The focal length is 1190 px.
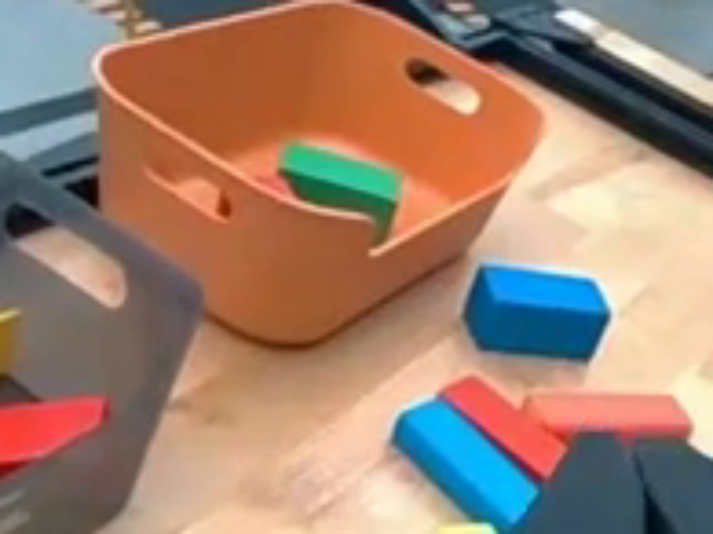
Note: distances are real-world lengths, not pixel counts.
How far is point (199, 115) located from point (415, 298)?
0.13m

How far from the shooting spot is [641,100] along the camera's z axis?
81.3 centimetres

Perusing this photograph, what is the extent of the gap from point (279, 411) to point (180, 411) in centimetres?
3.9

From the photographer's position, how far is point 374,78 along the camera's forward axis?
635 mm

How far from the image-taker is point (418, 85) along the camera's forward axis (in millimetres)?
644

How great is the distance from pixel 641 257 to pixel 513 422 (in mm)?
214

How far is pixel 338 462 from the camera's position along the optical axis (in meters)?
0.46

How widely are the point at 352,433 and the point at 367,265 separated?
0.07 meters

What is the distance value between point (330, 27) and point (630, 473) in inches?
21.73

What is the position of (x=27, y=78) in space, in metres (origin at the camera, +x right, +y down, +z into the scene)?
(-0.604, -0.349, 2.319)

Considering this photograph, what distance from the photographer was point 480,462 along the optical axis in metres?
0.46

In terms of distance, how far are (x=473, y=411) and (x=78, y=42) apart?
7.060ft

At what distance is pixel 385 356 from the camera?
52.5 centimetres

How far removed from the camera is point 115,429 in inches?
14.92

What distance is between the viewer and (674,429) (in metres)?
0.51

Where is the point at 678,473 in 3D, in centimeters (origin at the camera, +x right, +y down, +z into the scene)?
(2.6, 1.7, 9.2)

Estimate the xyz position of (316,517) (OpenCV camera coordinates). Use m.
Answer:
(-0.013, 0.091, 0.434)

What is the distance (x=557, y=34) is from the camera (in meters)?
0.86
